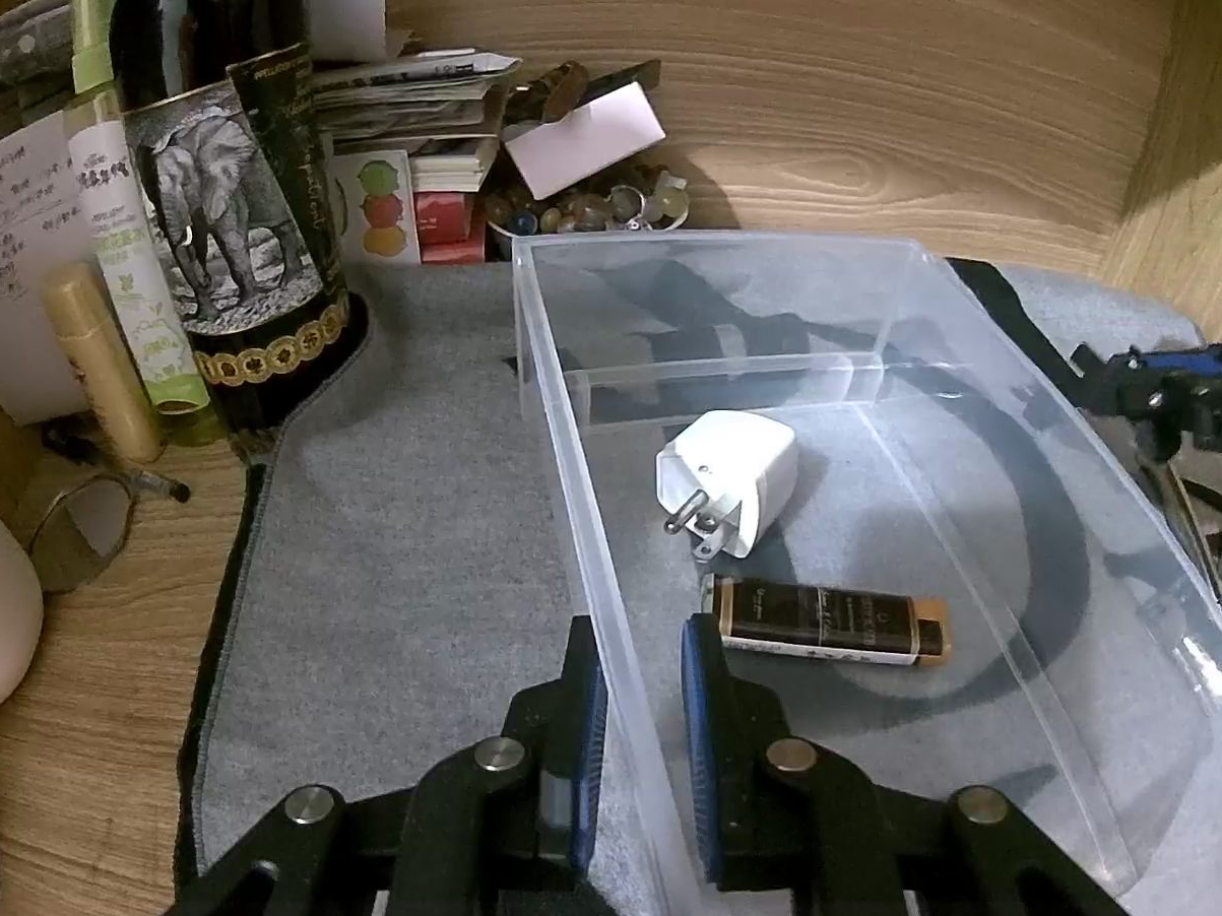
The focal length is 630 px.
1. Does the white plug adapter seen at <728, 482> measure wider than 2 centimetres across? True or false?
true
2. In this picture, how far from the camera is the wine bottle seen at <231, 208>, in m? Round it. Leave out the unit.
0.15
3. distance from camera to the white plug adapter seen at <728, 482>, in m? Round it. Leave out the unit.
0.18
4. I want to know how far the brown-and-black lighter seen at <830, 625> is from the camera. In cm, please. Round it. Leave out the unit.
18
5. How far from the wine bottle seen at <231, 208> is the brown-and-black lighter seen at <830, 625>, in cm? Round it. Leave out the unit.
22
